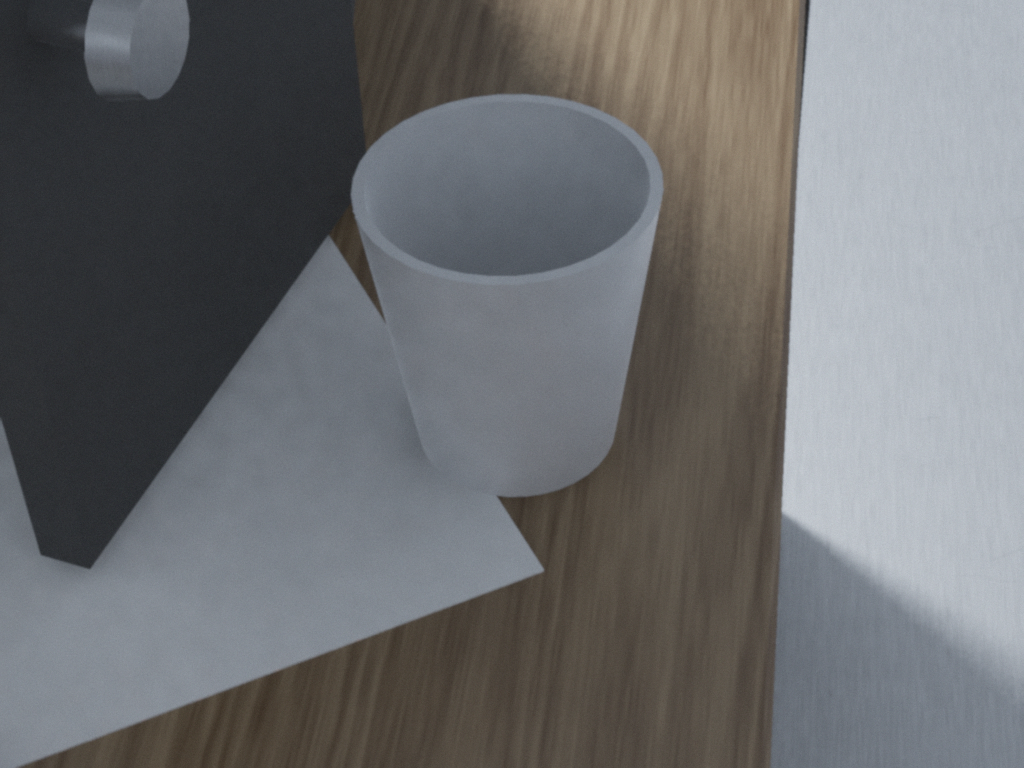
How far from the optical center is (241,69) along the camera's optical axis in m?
0.50

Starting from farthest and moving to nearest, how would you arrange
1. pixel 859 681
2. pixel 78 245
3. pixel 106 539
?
pixel 859 681, pixel 106 539, pixel 78 245

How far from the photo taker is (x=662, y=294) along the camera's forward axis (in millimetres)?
558

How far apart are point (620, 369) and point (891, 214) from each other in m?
1.24

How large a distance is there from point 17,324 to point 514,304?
0.357ft

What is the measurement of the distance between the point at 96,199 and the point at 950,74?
4.879 feet

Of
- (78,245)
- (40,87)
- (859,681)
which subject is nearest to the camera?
(40,87)

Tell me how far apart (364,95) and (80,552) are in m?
0.21

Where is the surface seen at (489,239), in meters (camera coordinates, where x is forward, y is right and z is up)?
(0.513, -0.006, 0.037)

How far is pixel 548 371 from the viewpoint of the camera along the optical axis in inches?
18.31

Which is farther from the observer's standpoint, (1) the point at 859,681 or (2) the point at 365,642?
(1) the point at 859,681

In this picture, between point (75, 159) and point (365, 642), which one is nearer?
point (75, 159)

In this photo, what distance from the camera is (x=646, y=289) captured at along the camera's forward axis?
56.0 centimetres

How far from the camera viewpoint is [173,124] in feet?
1.55

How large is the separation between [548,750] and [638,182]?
136 millimetres

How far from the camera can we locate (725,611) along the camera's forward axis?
1.551 feet

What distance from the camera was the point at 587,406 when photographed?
483 millimetres

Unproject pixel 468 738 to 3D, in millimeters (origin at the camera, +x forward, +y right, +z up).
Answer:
(448, -10, -80)

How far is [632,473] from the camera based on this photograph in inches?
19.97

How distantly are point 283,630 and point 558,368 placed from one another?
90 mm

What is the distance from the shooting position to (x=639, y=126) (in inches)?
24.29

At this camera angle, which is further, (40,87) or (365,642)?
(365,642)

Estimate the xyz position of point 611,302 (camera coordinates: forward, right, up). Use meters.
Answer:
(0.458, 0.023, 0.019)
